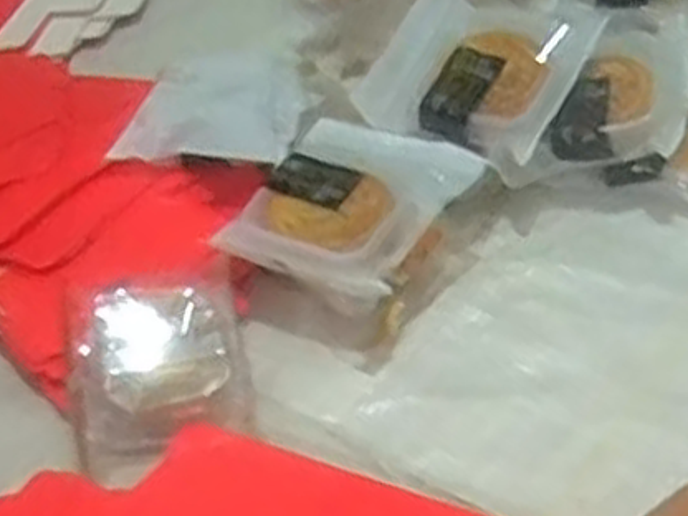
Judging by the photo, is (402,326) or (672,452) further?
(402,326)

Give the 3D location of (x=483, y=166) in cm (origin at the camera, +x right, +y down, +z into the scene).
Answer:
(7.7, -5.1, 64.2)

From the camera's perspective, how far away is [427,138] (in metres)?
0.656

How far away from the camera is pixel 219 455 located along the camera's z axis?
55.5 centimetres

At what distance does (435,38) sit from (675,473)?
28.0 centimetres

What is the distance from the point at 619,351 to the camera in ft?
1.967

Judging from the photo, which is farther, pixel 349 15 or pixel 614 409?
pixel 349 15

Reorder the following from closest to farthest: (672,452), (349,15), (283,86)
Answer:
(672,452) → (283,86) → (349,15)

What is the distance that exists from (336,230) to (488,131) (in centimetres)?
11.1

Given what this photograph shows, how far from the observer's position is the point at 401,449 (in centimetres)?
56.4

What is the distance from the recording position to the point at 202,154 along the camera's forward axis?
2.151ft

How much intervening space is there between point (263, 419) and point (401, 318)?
0.292 ft

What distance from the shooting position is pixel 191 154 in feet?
2.168

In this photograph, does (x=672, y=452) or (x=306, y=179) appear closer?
(x=672, y=452)

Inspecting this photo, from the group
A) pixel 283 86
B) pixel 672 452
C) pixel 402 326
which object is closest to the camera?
pixel 672 452

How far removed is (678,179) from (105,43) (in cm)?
42.9

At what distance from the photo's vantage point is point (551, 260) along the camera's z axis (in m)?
0.648

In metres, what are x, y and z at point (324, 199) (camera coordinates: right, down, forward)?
(-0.010, -0.031, 0.613)

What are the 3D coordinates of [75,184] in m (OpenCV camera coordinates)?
(-0.154, -0.042, 0.654)

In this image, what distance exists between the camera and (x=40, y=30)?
84.0cm

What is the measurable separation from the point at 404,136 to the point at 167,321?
7.17 inches

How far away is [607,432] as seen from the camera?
22.11 inches

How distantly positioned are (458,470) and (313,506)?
0.249 ft
